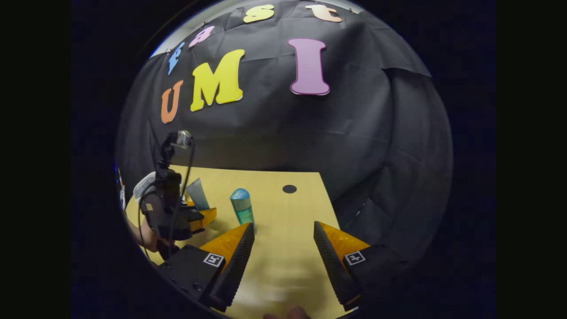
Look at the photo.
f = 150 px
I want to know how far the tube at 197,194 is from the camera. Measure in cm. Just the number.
27.3
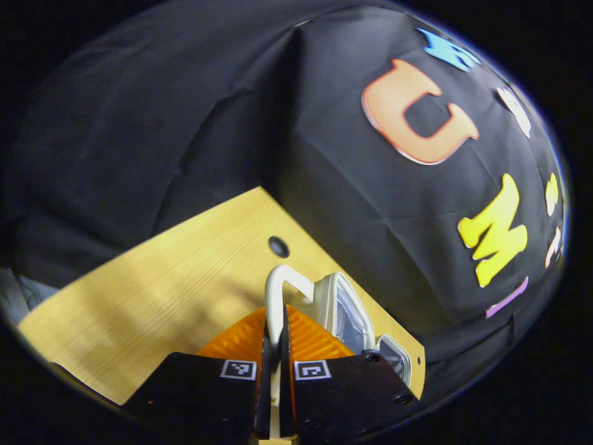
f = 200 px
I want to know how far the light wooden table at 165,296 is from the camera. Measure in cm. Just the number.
14.5
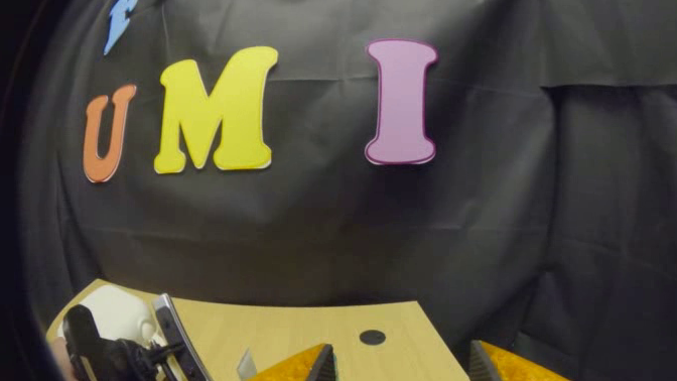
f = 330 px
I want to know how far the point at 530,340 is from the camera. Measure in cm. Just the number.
82.8
